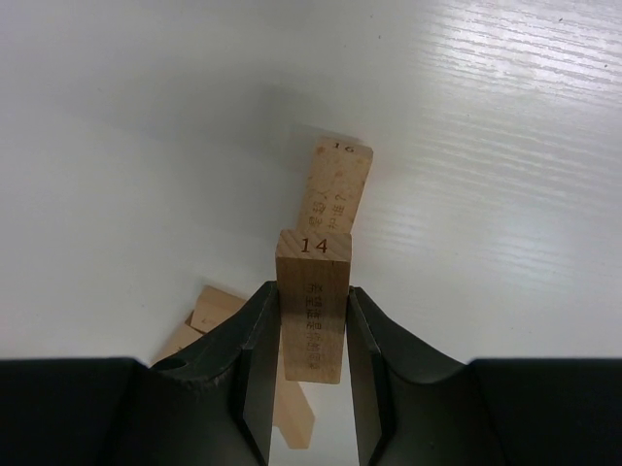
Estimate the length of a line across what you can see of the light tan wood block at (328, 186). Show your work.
Physical span: about 2.4 cm
Opposite edges: (307, 181), (361, 195)
Apparent span = sqrt((361 - 307)^2 + (195 - 181)^2) = 56 px
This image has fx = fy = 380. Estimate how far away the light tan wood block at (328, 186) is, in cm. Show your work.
Depth = focal length * physical span / apparent span = 380 * 2.4 / 56 = 16.3 cm
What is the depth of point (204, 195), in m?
0.206
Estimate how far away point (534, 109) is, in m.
0.159
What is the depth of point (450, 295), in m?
0.210
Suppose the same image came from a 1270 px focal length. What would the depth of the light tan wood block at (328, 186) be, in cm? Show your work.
Depth = focal length * physical span / apparent span = 1270 * 2.4 / 56 = 54.4 cm
